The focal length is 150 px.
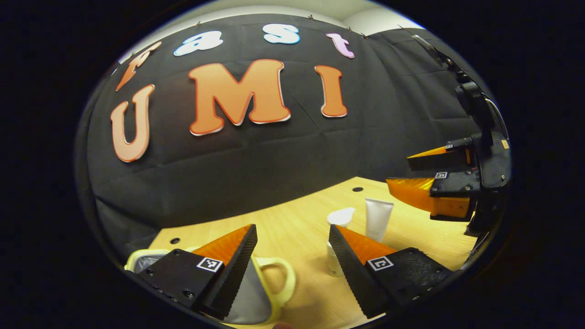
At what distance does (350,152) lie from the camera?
745mm

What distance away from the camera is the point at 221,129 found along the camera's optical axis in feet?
1.557

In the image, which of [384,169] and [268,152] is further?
[384,169]

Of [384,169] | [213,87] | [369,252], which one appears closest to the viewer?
[369,252]

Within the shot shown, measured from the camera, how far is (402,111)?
54.2cm

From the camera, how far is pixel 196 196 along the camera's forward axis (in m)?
0.494

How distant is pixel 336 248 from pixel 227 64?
69.8cm

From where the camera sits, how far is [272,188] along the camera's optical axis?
24.53 inches

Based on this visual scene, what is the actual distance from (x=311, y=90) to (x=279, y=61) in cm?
21.5

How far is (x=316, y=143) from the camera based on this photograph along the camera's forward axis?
2.143 ft

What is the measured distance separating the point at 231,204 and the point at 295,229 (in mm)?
298

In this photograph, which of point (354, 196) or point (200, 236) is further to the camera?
point (354, 196)

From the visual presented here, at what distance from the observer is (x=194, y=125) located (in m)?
0.422

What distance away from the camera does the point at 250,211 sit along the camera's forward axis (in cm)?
60.9

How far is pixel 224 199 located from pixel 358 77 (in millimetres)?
1033

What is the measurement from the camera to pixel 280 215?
0.558m

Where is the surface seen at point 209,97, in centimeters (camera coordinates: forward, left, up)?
(41.5, 30.4, 29.2)

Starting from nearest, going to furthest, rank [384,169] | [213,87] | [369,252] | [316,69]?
[369,252], [213,87], [316,69], [384,169]

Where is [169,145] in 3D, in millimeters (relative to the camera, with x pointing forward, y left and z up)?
(396, 453, 93)

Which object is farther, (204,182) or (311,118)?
(311,118)

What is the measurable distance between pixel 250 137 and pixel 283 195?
12.64 inches

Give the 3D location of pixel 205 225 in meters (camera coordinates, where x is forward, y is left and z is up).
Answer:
(0.520, 0.386, -0.294)

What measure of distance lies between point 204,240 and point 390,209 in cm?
59.3
